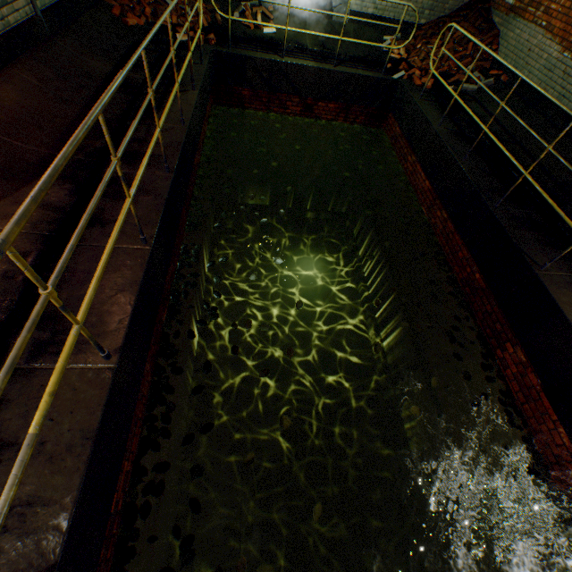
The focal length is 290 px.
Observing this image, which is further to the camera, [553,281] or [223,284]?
[223,284]

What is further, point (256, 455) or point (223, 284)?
point (223, 284)

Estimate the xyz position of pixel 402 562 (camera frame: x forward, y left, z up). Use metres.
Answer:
(5.38, -2.19, -5.20)

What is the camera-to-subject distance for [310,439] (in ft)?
22.1

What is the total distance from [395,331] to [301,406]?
298 centimetres

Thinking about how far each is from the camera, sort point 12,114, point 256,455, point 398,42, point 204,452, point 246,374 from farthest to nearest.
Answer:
point 398,42 → point 246,374 → point 256,455 → point 204,452 → point 12,114

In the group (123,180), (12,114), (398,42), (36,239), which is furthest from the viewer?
(398,42)

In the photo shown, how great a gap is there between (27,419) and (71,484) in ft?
1.85

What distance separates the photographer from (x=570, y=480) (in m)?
3.23

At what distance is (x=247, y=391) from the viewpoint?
699 cm

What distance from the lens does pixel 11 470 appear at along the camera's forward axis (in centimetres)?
179

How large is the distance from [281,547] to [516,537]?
400cm

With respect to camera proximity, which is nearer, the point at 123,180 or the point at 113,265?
the point at 123,180

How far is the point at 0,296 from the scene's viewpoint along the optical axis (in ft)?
7.57

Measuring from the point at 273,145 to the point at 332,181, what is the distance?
2.31 meters

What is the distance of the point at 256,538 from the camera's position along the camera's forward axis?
5.53 metres

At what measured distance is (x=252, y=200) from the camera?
9.97m

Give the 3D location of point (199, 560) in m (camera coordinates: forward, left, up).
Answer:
(4.97, 1.50, -4.77)

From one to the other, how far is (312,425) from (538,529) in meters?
4.21

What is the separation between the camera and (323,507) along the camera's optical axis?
6023mm

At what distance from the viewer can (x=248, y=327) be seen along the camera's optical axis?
3934mm

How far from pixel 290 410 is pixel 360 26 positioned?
1044 centimetres

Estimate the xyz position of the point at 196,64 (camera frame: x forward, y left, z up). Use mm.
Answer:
(5824, 1829, 4505)
